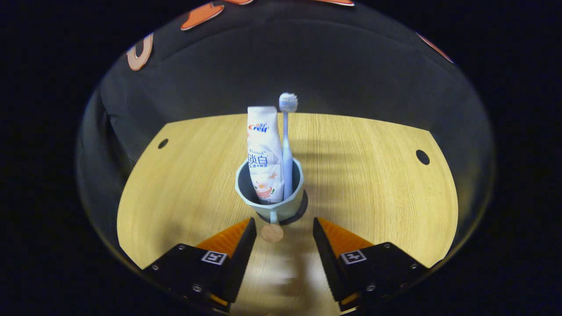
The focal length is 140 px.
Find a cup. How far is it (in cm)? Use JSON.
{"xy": [290, 209], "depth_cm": 16.0}
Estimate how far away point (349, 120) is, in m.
0.351
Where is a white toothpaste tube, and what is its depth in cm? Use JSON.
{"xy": [264, 141], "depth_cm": 13.3}
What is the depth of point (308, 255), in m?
0.169
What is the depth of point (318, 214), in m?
0.213
